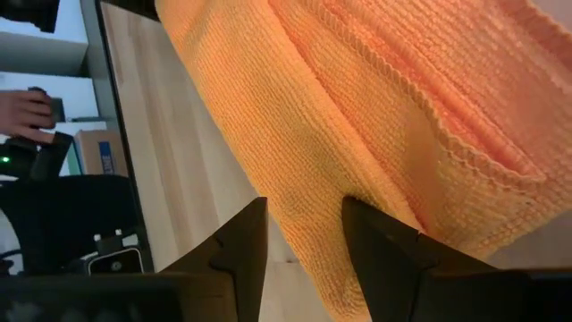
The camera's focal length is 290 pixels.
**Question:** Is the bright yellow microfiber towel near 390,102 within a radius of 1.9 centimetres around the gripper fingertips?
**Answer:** no

